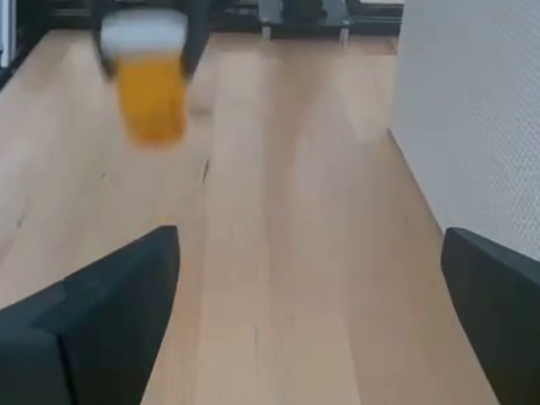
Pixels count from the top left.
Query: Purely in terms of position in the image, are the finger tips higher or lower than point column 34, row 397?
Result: higher
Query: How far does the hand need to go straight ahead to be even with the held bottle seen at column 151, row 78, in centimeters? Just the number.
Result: 14.4
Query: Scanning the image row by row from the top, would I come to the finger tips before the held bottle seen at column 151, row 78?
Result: no
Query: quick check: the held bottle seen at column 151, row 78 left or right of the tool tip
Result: left
